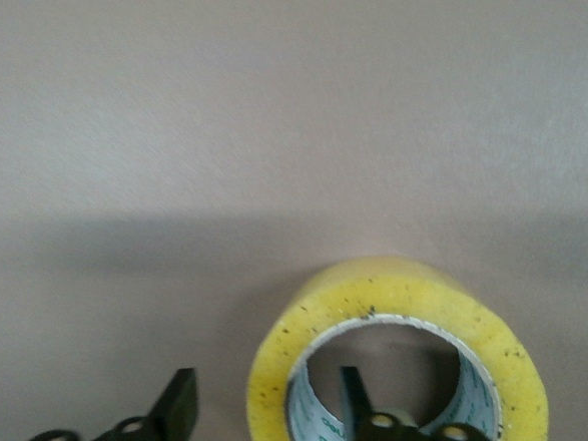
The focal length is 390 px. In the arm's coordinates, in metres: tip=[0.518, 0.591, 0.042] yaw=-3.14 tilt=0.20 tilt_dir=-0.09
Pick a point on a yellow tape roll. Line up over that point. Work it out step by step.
Yellow tape roll: pixel (402, 301)
Going straight down, the gripper lands at: (268, 383)
Error right in the image ≈ 0.053 m
Error up in the image ≈ 0.041 m
Image right, in the arm's axes = (cos(yaw), sin(yaw)) = (cos(-3.14), sin(-3.14)) = (-1.000, -0.002)
Image up, in the arm's axes = (-sin(yaw), cos(yaw)) = (0.002, -1.000)
Move = error right · image right + error up · image up = 0.053 · (-1.000, -0.002) + 0.041 · (0.002, -1.000) = (-0.053, -0.041) m
Target = tip + move = (0.518, 0.591) + (-0.053, -0.041) = (0.465, 0.550) m
Length of the move = √((-0.053)² + (-0.041)²) = 0.067 m
Lined up before moving (within 0.02 m)? 0.067 ≥ 0.02, so no
